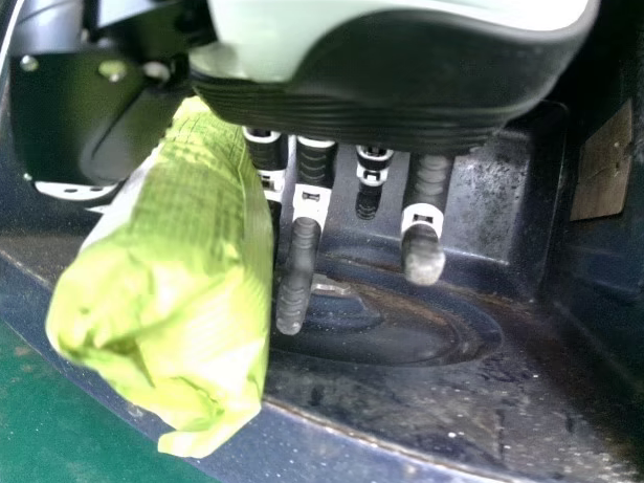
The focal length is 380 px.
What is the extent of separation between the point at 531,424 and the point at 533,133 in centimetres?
29.5

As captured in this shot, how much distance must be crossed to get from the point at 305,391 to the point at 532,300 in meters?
0.259

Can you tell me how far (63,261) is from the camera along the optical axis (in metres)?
0.161

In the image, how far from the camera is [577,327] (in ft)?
0.542

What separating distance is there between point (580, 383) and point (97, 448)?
0.178 metres

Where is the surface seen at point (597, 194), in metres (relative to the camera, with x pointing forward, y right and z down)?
(0.174, 0.151, -0.024)

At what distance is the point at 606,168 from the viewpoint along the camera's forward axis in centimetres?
16.2

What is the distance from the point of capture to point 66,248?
18.3cm

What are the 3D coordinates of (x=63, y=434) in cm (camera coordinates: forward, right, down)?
(10.6, -9.2, 6.9)

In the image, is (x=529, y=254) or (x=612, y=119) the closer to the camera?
(x=612, y=119)

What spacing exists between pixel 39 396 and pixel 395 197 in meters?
0.330

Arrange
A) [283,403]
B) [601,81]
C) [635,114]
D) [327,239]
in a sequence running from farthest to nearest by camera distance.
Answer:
[327,239], [601,81], [635,114], [283,403]

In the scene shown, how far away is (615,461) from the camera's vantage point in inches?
2.78

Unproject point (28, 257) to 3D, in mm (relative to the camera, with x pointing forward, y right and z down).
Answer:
(155, -145, 10)

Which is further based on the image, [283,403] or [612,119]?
[612,119]

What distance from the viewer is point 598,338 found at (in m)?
0.133

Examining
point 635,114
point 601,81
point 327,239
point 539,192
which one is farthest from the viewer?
point 327,239

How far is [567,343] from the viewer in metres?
0.170

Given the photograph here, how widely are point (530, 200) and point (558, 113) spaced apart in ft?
0.273

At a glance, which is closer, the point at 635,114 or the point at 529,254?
the point at 635,114

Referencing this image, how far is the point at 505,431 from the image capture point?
9.1cm

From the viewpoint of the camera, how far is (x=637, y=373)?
0.090 meters

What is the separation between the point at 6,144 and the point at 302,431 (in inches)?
9.26
